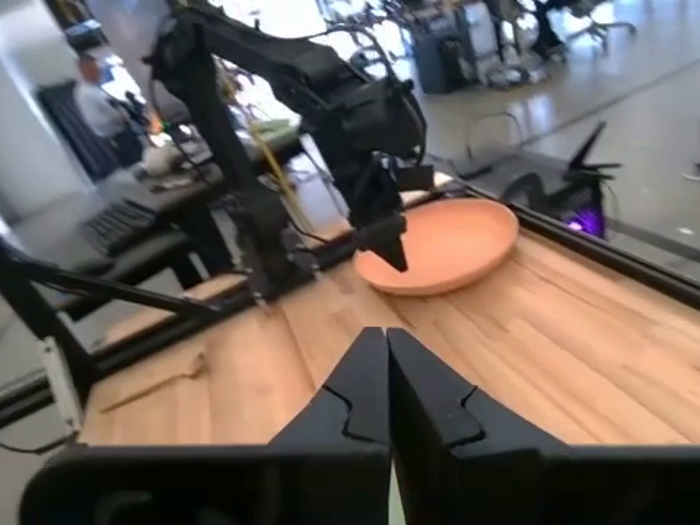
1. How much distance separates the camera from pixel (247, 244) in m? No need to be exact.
0.8
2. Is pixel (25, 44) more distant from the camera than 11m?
No
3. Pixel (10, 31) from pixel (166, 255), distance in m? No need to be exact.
5.0
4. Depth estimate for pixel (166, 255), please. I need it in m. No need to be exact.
1.1
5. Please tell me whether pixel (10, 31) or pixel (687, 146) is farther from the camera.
pixel (10, 31)
